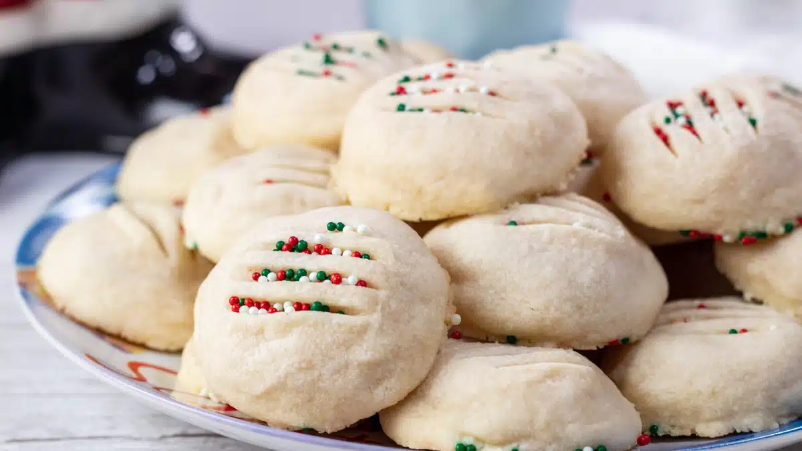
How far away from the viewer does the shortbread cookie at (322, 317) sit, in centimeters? 20.7cm
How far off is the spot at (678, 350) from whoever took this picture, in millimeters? 224mm
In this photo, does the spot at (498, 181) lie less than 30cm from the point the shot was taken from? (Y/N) Y
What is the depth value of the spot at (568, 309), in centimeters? 21.9cm
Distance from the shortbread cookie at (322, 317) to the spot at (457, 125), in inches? 1.9in
